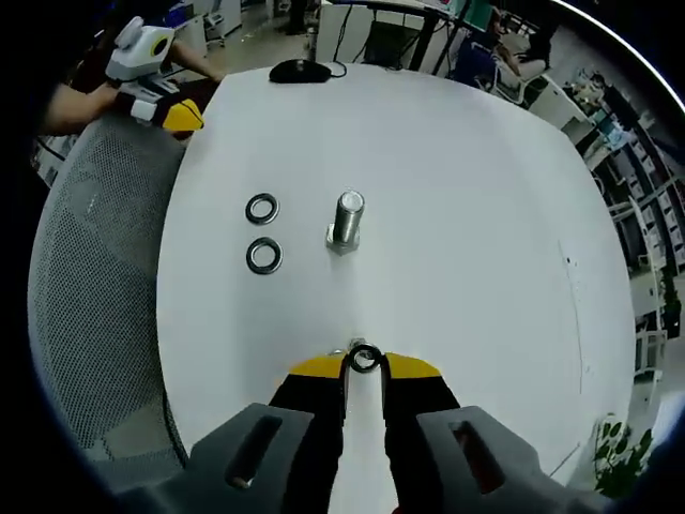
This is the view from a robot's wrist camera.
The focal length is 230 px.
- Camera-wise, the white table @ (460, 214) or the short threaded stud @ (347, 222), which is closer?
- The short threaded stud
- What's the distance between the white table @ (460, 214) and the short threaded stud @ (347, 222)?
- 16.2cm
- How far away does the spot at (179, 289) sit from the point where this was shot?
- 17.6cm
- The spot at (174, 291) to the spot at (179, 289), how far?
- 0.7cm
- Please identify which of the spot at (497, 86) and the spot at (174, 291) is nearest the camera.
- The spot at (174, 291)
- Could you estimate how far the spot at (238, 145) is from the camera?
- 24.3cm
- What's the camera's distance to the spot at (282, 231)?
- 21.2cm
